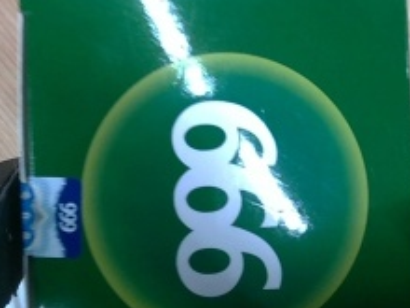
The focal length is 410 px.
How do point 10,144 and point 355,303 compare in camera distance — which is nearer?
point 355,303

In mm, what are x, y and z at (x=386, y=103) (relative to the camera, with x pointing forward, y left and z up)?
(81, -35, 10)

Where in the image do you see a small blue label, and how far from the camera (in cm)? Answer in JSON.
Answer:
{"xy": [56, 217], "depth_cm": 7.7}

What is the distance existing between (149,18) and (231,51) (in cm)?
1.7

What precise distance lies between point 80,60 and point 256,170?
4.0 cm

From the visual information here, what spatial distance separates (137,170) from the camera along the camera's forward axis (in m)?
0.08

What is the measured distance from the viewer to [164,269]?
7.8 cm

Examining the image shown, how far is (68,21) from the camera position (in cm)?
7.7

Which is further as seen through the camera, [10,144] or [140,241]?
[10,144]

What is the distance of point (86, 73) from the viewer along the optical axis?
3.04 inches

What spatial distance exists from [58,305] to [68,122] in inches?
1.41

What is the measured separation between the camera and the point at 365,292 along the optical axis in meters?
0.08

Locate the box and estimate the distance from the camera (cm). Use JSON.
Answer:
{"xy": [216, 178], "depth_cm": 7.9}

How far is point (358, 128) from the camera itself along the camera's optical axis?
8.1cm

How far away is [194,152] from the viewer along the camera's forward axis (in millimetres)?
79

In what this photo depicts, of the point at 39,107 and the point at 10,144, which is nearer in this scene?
the point at 39,107

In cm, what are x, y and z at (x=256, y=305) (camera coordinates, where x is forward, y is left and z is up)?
(8.0, -1.0, -2.9)

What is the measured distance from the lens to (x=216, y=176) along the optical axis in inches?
3.11
